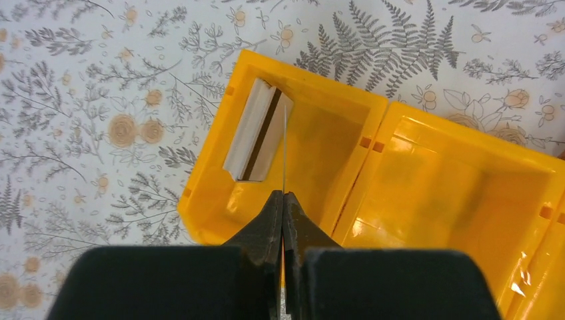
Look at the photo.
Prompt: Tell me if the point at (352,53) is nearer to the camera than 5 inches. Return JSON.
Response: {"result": false}

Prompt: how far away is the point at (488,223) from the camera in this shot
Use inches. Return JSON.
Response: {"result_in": 9.2}

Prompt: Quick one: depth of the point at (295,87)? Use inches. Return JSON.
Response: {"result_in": 9.4}

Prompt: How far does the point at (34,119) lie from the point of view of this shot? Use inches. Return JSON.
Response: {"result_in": 14.5}

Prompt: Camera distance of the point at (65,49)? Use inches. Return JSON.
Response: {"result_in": 14.2}

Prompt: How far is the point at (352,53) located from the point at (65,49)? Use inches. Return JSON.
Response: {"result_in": 14.0}

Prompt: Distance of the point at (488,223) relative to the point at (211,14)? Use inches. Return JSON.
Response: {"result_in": 13.5}

